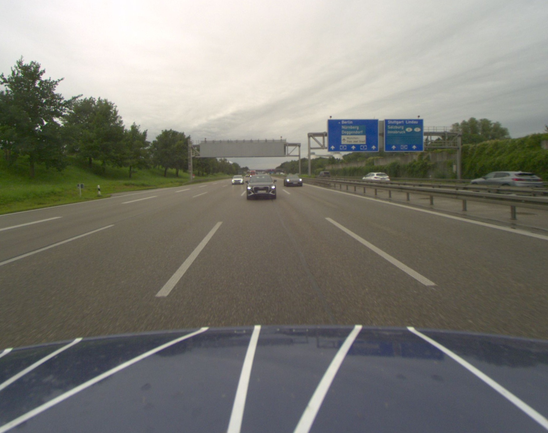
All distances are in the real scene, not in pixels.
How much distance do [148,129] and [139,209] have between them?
151 ft

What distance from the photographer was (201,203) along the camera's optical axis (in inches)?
675

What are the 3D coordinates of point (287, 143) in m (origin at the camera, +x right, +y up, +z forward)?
(2.81, 15.81, 62.70)

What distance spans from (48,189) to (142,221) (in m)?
18.5

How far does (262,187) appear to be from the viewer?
17.3 m

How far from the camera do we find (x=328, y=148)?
51028 millimetres

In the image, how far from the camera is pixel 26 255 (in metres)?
6.62

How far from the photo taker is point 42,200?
2101 cm

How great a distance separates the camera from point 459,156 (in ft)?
177

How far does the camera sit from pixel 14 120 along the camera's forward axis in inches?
1158

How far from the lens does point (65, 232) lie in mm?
9263

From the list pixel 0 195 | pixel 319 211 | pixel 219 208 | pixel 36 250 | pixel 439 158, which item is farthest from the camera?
pixel 439 158

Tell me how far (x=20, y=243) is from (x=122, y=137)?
148ft

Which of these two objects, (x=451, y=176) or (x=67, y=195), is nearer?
(x=67, y=195)

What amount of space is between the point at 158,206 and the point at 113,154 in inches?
1359

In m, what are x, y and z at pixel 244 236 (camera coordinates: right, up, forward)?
(-0.81, -0.50, 8.14)

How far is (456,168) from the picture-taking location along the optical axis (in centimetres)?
5477

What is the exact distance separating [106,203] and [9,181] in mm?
16914

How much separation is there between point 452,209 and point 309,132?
138 ft

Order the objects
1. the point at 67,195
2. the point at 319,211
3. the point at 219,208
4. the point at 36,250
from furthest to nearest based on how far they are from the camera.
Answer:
1. the point at 67,195
2. the point at 219,208
3. the point at 319,211
4. the point at 36,250

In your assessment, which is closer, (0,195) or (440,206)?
(440,206)

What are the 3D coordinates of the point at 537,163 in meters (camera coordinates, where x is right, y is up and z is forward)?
(30.90, 6.50, 36.40)
